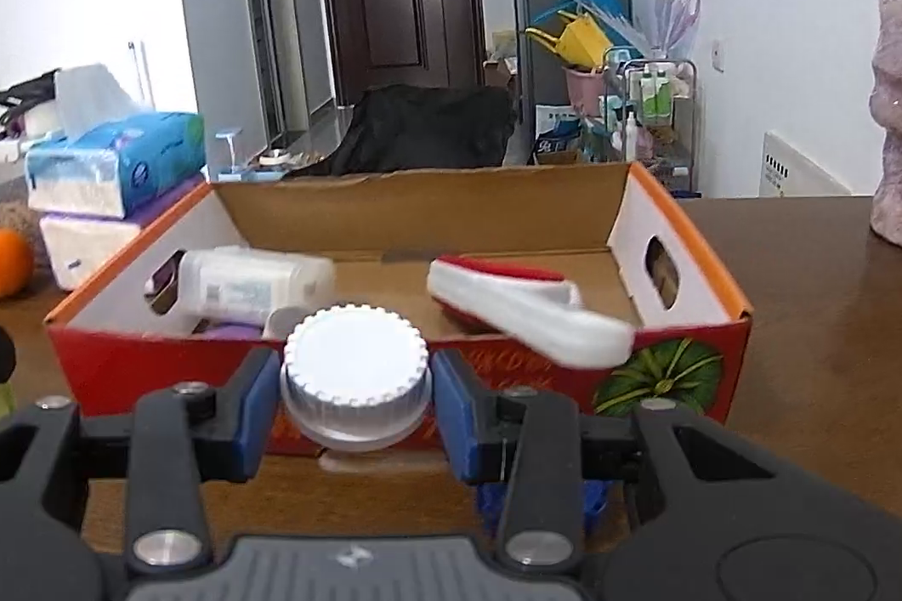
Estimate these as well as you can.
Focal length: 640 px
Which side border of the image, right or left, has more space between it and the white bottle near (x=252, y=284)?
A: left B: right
B
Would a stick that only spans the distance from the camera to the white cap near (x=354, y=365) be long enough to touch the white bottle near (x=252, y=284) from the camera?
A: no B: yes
A
